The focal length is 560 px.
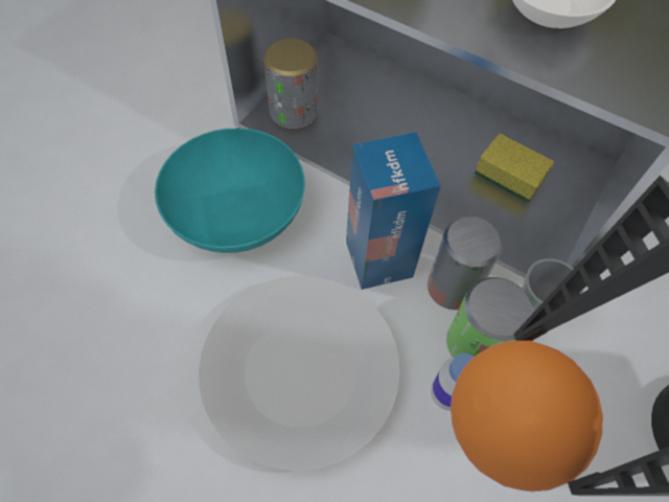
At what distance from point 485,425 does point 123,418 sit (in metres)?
0.481

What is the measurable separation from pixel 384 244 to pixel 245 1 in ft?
1.194

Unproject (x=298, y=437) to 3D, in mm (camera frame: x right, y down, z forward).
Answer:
(-40, 206, 620)

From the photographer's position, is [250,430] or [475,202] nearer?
[250,430]

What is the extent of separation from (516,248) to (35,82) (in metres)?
0.785

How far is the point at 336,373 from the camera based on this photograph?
66.2 centimetres

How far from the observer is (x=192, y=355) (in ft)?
2.213

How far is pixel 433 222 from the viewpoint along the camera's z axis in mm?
765

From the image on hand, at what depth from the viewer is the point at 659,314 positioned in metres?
0.713

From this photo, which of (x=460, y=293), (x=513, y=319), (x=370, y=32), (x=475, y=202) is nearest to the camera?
(x=513, y=319)

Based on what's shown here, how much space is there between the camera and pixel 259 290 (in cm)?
69.3

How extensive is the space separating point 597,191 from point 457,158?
20.1cm

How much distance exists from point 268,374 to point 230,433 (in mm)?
81

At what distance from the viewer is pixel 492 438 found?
0.283 metres

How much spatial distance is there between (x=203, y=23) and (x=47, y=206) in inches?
16.70

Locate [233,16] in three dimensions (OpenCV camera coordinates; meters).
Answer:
(-0.128, -0.297, 0.711)

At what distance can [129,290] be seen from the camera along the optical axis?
28.20 inches

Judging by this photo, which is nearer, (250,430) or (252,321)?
(250,430)

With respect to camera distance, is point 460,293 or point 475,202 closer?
point 460,293

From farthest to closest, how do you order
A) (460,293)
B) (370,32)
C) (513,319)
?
(370,32) → (460,293) → (513,319)

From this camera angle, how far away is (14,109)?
0.869m

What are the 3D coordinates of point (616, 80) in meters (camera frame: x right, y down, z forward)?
(0.255, -0.155, 0.508)

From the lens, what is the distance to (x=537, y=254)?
74.2 cm
